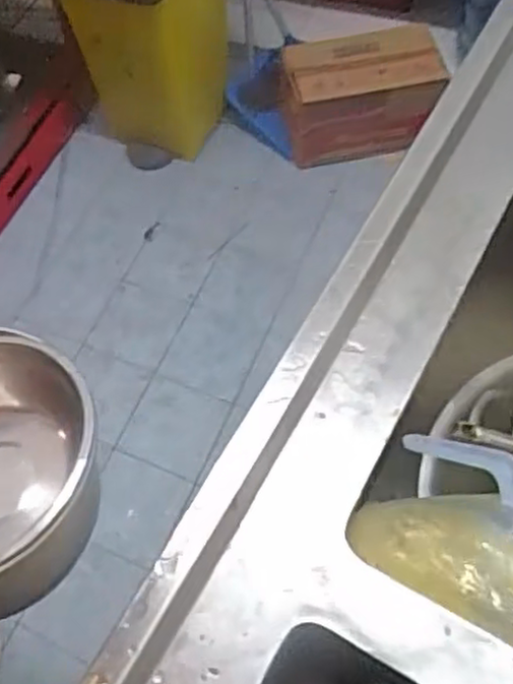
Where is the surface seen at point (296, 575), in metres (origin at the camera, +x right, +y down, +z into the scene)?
(0.030, 0.197, 0.615)

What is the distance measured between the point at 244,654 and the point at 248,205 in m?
1.50

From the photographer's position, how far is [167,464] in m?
1.55

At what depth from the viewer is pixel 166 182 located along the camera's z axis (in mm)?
1978

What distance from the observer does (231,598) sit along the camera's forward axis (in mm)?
607

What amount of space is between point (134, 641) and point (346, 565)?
187 millimetres

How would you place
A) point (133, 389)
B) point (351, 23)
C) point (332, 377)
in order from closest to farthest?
point (332, 377), point (133, 389), point (351, 23)

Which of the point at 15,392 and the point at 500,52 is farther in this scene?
the point at 500,52

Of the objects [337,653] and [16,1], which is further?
[16,1]

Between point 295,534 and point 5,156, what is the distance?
1.58m

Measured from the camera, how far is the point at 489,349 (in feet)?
2.79

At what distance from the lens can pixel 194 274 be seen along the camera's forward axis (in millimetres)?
1833

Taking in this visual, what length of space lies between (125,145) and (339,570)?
5.441 feet

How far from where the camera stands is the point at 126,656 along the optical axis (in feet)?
1.85

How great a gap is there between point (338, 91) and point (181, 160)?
19.03 inches

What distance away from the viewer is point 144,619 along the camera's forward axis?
0.58 meters

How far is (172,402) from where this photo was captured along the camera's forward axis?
1588 millimetres

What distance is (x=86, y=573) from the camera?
1.44 m

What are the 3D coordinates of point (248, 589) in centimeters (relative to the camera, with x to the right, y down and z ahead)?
(-1.0, 20.9, 61.1)

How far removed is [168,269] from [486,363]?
3.684 feet

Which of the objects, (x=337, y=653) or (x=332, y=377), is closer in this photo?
(x=332, y=377)

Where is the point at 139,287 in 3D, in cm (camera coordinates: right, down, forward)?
(-30.4, -14.2, 178.3)

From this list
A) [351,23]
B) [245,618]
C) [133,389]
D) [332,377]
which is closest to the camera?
[245,618]
